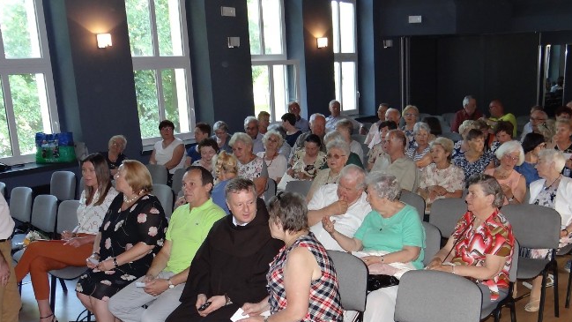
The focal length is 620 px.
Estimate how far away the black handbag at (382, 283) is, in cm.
390.2
